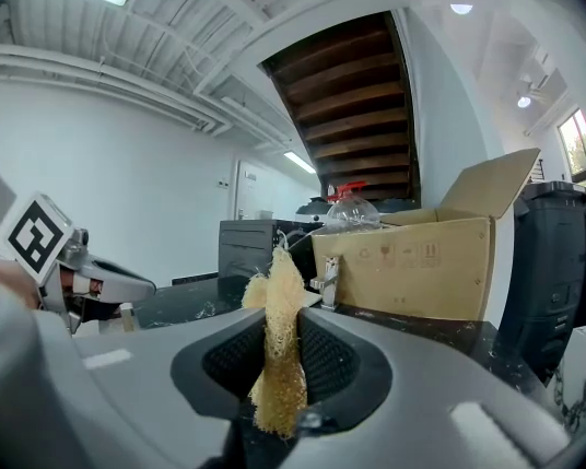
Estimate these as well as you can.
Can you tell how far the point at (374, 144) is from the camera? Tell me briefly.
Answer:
It's about 5.4 ft away.
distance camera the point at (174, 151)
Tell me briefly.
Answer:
5.9 ft, roughly.
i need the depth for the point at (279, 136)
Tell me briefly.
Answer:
That's 8.5 ft.
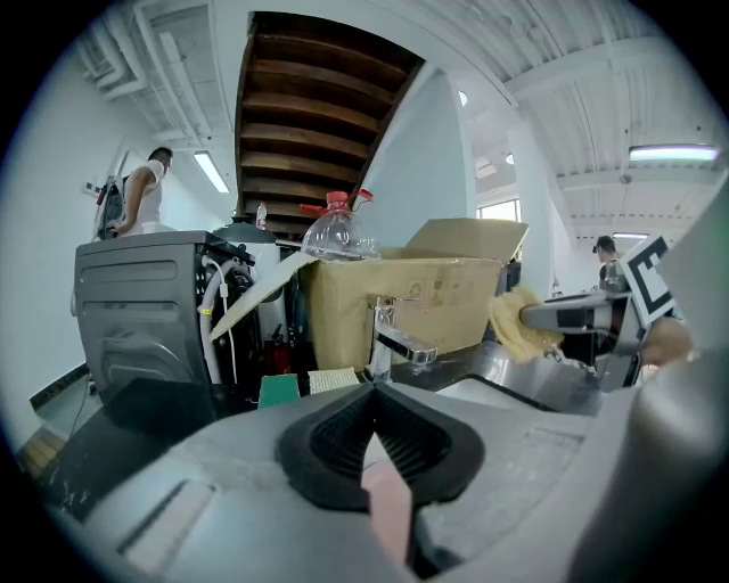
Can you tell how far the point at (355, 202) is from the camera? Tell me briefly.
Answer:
It's about 6.7 ft away.
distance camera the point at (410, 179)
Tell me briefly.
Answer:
3.6 ft, roughly.
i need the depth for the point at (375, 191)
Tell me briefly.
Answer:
That's 5.2 ft.
